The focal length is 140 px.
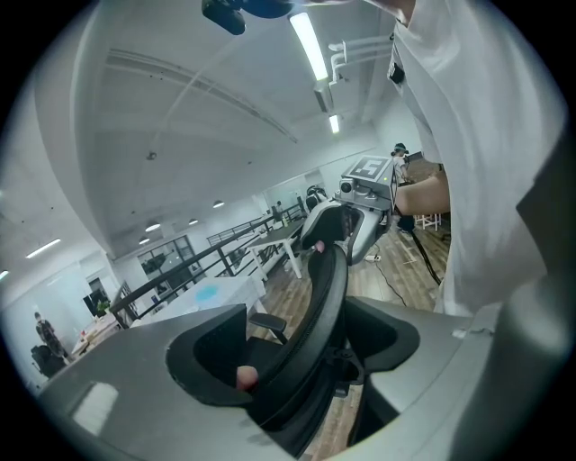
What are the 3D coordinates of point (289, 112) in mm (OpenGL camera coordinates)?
(-13, 2842, -2625)

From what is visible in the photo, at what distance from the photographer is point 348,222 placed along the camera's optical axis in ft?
0.776

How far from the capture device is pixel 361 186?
21.3cm

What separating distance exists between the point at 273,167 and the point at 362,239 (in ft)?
17.927

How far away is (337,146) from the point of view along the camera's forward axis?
4126 millimetres

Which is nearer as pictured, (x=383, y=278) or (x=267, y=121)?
(x=383, y=278)

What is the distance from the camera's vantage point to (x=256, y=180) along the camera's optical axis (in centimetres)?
523.0

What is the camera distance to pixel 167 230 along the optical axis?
15.125ft

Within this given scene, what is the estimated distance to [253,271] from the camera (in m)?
2.309

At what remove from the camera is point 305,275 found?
206.1cm

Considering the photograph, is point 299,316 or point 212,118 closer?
point 299,316

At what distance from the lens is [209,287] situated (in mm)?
1068

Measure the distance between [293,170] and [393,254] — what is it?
14.189ft

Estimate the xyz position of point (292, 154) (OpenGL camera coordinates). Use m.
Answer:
(0.112, 2.892, -4.626)

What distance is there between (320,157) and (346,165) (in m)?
0.930

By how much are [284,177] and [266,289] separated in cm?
420.9

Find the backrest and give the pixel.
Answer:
(316, 306)

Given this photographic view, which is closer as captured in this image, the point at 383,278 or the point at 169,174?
the point at 383,278
